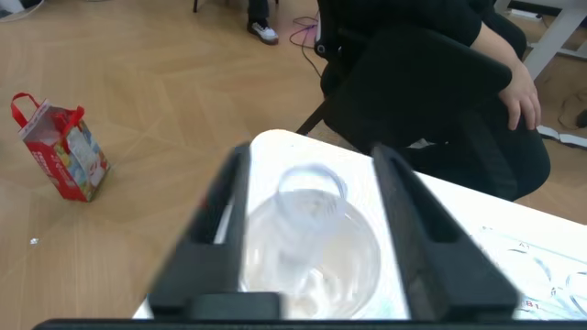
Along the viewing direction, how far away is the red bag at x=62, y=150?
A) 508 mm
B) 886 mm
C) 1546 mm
B
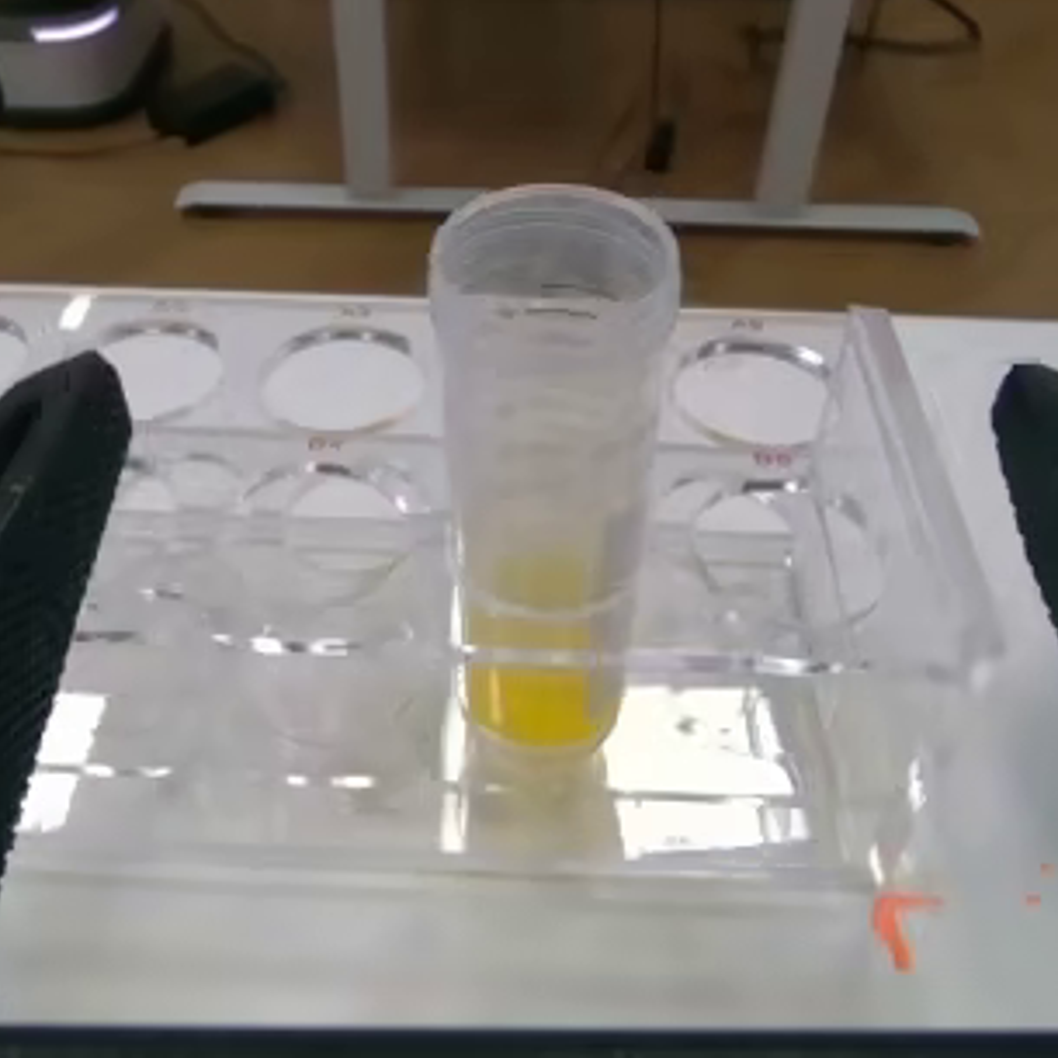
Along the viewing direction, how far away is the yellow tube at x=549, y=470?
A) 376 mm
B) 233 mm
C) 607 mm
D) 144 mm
D
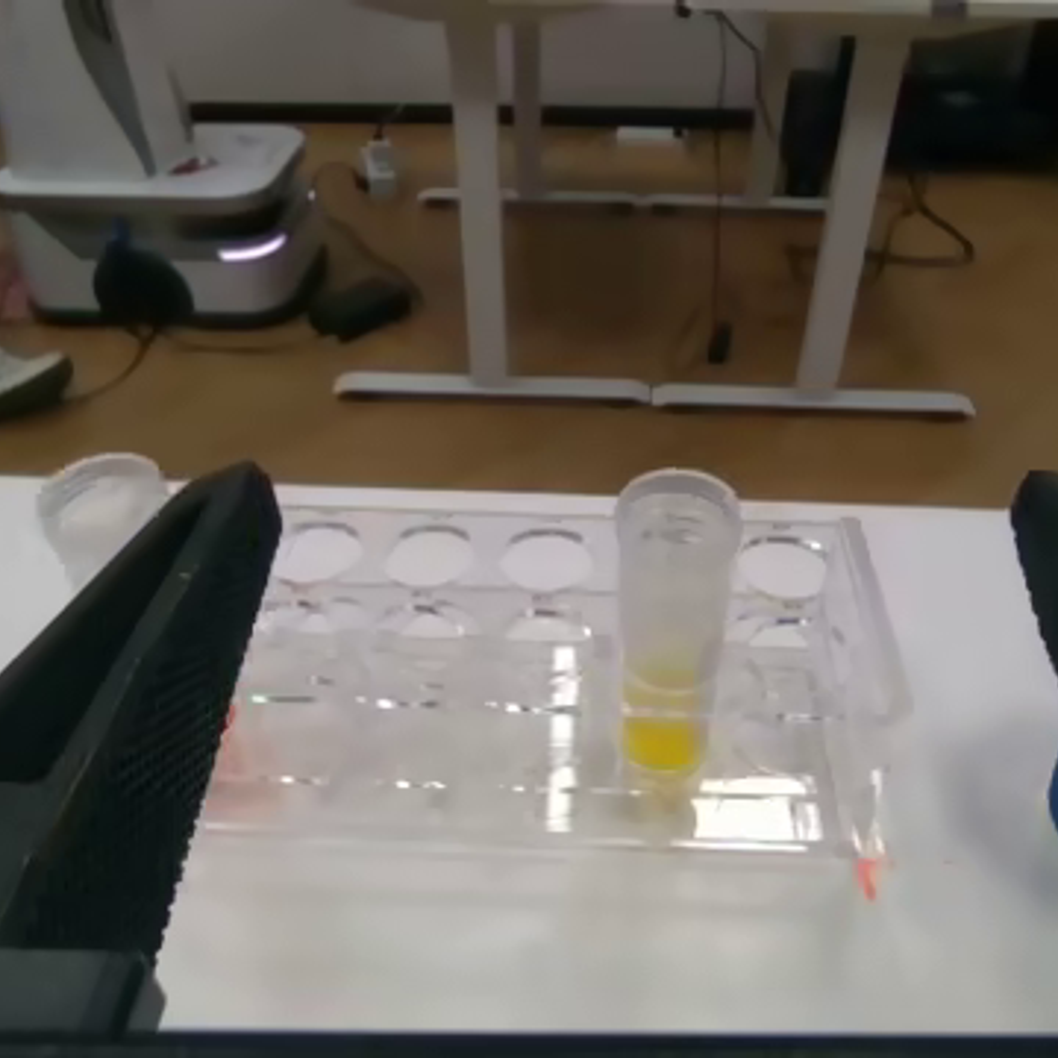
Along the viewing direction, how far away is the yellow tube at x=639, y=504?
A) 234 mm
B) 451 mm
A
